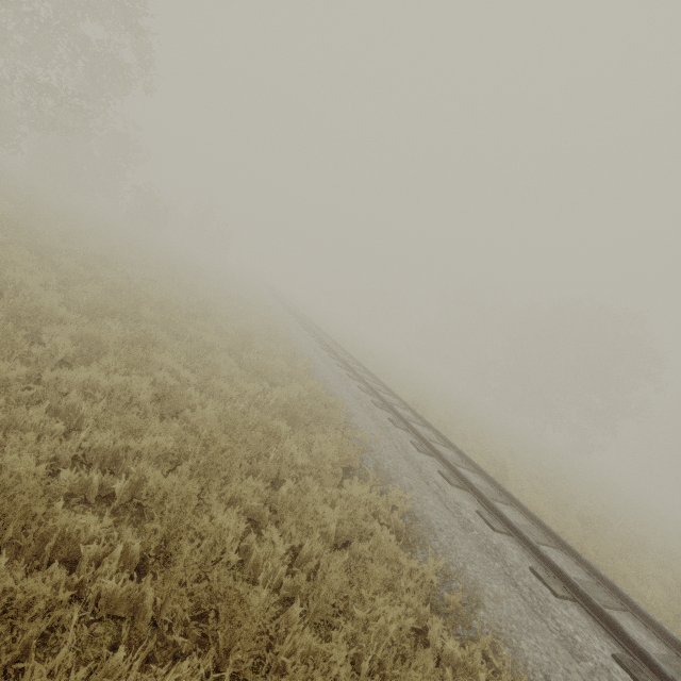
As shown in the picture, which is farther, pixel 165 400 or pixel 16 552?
pixel 165 400

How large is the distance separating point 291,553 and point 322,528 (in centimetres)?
66

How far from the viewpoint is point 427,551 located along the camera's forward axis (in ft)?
16.1

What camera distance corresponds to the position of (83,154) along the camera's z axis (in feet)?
79.7

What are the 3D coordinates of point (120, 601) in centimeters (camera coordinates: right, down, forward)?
(-165, 196, 256)

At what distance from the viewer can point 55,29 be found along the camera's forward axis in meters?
14.5

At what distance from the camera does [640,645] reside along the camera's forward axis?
4270mm

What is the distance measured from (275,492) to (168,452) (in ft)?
5.19

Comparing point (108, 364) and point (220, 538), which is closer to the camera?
point (220, 538)

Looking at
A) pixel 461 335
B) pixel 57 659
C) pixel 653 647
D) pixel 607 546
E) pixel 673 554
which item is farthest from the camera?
pixel 461 335

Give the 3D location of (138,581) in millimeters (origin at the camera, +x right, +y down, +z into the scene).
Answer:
(-1706, 2039, 2881)

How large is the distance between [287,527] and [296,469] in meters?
1.55

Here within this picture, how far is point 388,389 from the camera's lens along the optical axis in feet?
45.0

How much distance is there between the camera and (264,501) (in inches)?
171

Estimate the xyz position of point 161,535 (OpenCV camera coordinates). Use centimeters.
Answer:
(-165, 180, 313)

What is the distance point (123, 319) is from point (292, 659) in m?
7.18

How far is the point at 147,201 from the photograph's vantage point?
2758 cm

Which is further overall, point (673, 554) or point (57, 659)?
point (673, 554)

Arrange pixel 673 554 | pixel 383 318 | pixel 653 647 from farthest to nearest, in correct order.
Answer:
pixel 383 318 > pixel 673 554 > pixel 653 647

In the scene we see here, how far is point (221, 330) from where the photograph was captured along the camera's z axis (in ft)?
37.1
